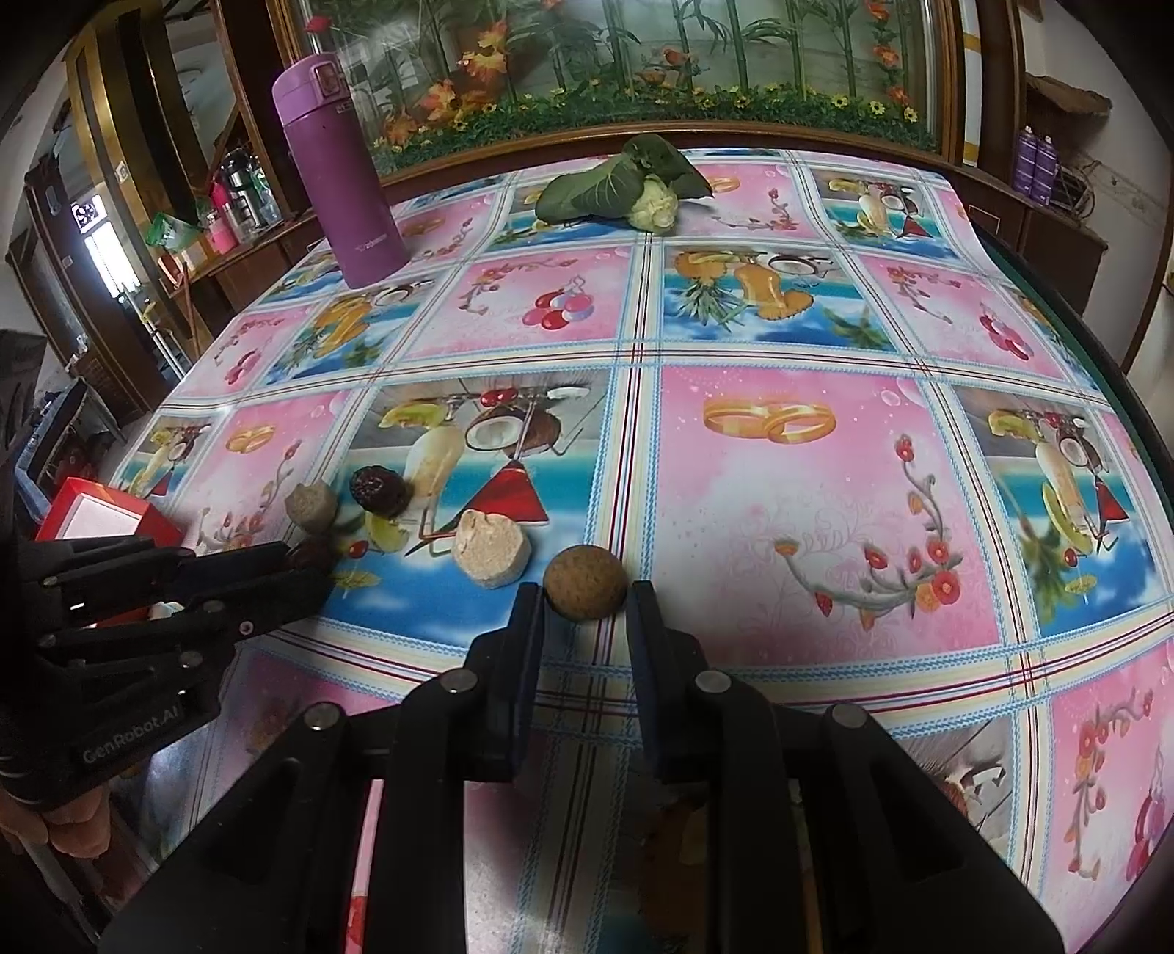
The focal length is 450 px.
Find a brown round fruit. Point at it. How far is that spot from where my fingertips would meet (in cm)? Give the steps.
Where the fingertips would meet: at (585, 608), depth ≈ 12.9 cm
Brown round fruit: at (585, 583), depth ≈ 11.7 cm
Forward = object depth - fingertip depth = 11.7 - 12.9 = -1.2 cm
Right of the fingertips ≈ 0.0 cm
Down from the fingertips ≈ -1.0 cm
Distance = sqrt(forward^2 + right^2 + down^2) = sqrt((-1.2)^2 + 0.0^2 + (-1.0)^2) = 1.6 cm
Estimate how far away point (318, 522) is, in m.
0.165
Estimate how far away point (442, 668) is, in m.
0.126
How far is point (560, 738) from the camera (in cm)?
10.8
